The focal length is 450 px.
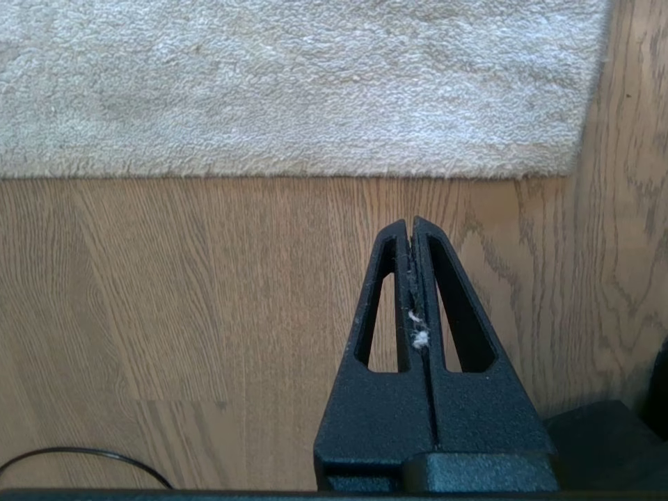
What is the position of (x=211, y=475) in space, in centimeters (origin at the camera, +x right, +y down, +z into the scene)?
(-16.2, 30.1, 61.5)

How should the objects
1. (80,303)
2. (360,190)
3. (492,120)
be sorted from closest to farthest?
(492,120) → (360,190) → (80,303)

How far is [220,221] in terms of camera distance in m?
0.466

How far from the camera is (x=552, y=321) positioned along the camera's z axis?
0.478m

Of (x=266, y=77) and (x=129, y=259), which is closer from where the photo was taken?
(x=266, y=77)

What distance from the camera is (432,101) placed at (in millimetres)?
390

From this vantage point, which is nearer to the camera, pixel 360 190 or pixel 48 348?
pixel 360 190

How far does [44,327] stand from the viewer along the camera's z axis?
546 millimetres

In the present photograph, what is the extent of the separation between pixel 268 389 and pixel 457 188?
12.65 inches

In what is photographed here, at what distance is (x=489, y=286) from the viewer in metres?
0.468

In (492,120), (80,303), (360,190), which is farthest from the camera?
(80,303)

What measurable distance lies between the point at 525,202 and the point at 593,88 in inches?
4.52

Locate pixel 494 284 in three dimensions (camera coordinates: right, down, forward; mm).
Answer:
(170, 36, 467)

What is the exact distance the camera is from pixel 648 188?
1.350 ft

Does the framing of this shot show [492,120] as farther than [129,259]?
No

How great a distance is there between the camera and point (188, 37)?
39.3cm

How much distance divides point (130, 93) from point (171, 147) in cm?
5.5

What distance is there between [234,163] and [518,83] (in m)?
0.262

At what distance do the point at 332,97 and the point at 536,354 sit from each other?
35.6cm

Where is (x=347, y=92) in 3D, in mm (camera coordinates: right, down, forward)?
(13, -138, 397)

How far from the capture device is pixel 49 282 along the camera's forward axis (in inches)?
20.47

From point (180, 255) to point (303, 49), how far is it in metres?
0.241

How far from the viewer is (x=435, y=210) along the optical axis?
0.442 metres
